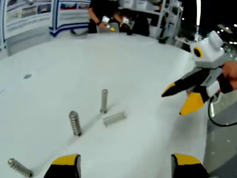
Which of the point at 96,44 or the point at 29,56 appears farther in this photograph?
the point at 96,44

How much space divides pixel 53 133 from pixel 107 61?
14.81 inches

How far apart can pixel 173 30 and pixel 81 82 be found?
129.07 inches

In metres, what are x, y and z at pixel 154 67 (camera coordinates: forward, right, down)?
(0.522, 0.172, -0.106)

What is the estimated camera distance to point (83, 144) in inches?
7.13

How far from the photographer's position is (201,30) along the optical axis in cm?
408.8

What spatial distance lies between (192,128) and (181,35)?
227.45 inches

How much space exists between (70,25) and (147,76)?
7.446ft

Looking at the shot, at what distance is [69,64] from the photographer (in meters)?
0.439

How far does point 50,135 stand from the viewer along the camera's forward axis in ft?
0.597

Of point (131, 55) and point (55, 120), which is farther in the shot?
point (131, 55)

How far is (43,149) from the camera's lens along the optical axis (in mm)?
154

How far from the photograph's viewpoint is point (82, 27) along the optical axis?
221.5cm

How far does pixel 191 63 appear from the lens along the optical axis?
0.777 meters

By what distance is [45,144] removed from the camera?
0.164 m

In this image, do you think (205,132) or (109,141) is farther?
(205,132)

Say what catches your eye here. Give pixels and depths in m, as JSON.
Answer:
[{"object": "loose spring", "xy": [115, 118], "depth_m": 0.235}]

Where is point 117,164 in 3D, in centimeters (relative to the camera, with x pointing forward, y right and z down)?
(15.8, -0.3, 12.2)
